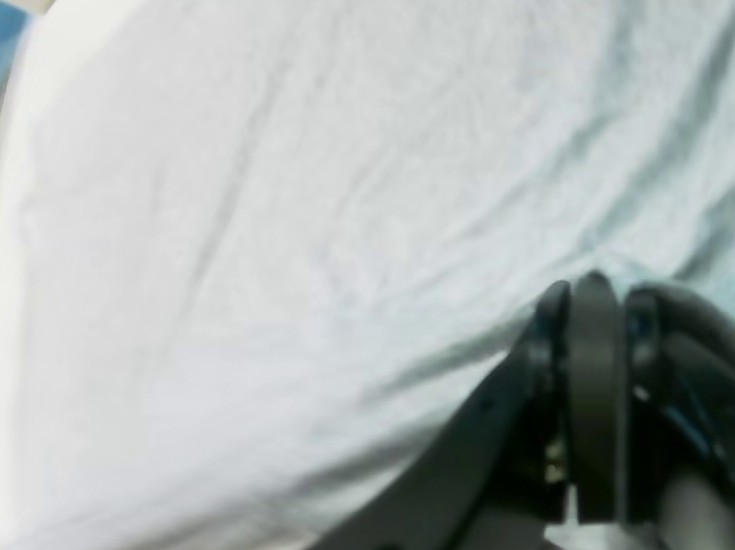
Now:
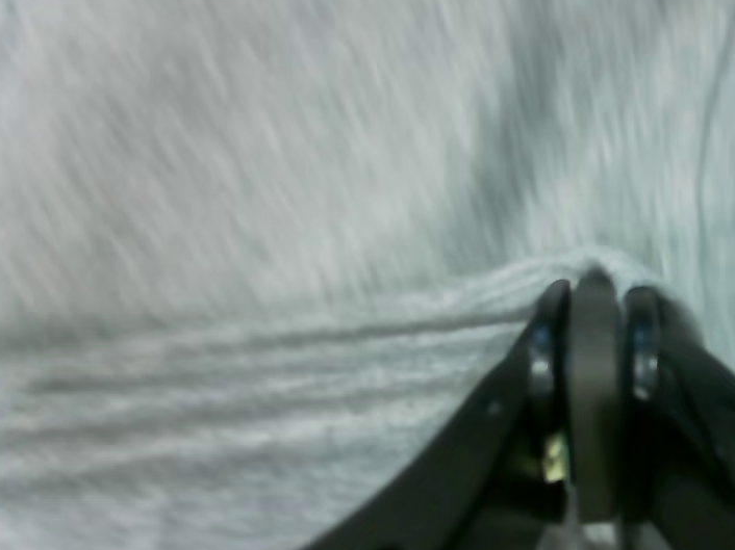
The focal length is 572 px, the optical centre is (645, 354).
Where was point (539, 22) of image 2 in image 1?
out of view
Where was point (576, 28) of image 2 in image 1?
out of view
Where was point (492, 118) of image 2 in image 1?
out of view
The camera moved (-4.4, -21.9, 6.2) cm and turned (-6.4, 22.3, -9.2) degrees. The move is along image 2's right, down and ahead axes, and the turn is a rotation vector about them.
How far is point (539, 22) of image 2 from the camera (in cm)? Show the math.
In image 1: out of view, so can't triangulate
Estimated depth ≈ 13.7 cm
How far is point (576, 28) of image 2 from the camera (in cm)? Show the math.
In image 1: out of view, so can't triangulate
Estimated depth ≈ 13.7 cm
